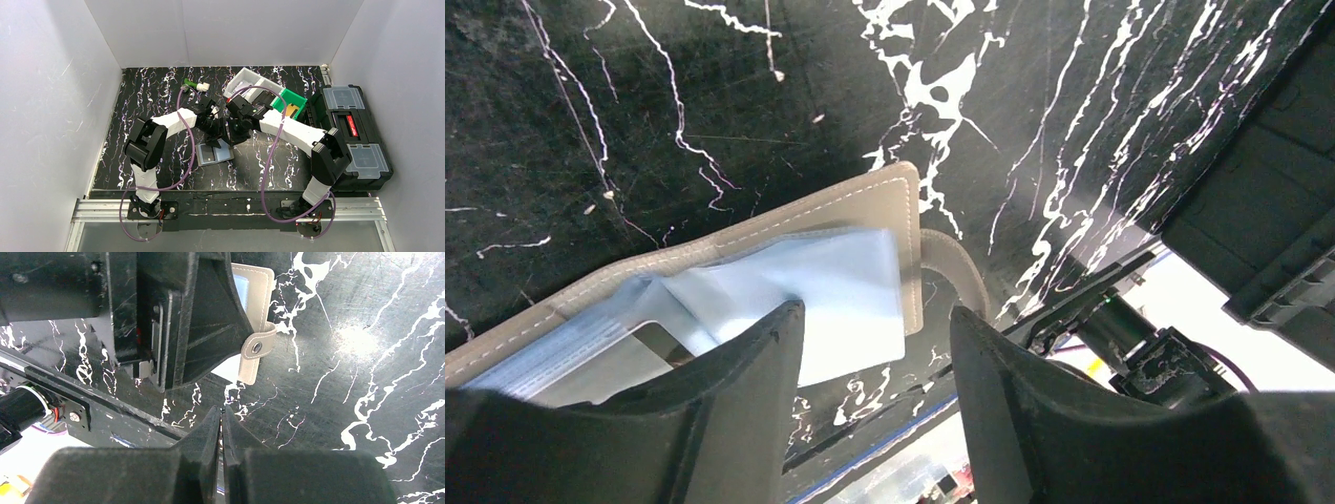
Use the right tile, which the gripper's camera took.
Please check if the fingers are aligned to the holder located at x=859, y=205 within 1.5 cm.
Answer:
Nope.
